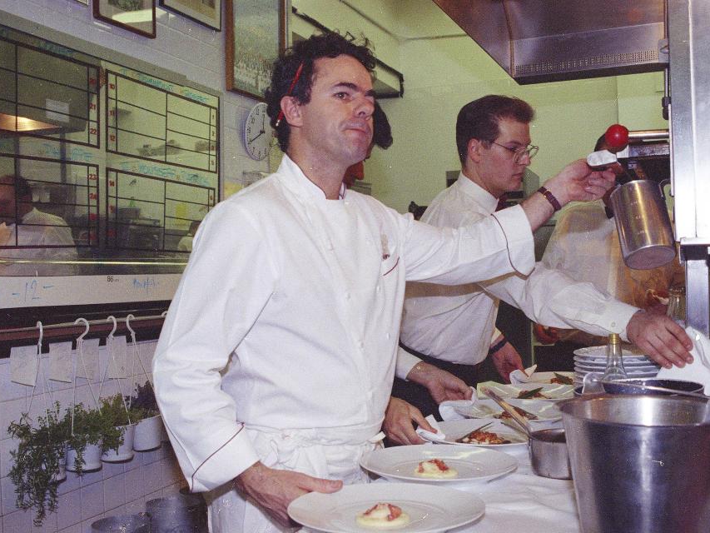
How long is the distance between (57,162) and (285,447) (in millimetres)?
1751

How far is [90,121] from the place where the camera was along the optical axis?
304 centimetres

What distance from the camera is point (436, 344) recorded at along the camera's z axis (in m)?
2.97

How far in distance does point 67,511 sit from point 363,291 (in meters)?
1.83

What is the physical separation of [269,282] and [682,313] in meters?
1.14

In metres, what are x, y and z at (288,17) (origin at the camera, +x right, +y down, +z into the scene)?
(-0.41, -1.53, 4.53)

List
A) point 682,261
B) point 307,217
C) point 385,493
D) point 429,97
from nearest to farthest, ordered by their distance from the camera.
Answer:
point 385,493 → point 682,261 → point 307,217 → point 429,97

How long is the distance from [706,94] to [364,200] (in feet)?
3.23

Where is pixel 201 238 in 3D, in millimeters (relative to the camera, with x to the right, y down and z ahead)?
(-346, -63, 1670)

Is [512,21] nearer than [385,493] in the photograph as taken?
No

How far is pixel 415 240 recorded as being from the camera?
7.07ft

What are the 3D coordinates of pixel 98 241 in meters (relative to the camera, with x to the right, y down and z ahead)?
(-1.07, -0.11, 3.09)

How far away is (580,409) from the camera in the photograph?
3.45 feet

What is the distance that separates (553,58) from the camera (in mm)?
2312

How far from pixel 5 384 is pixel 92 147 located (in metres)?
0.99

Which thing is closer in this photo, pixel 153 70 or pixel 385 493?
pixel 385 493

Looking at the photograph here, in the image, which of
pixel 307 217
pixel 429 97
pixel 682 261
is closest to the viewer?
pixel 682 261

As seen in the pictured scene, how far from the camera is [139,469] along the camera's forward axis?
131 inches

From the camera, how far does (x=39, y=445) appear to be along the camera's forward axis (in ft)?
8.84

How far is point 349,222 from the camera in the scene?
194cm

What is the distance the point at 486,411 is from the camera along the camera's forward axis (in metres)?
2.12

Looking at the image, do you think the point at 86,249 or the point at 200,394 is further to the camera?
the point at 86,249

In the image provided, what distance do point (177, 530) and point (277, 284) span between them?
5.93 ft
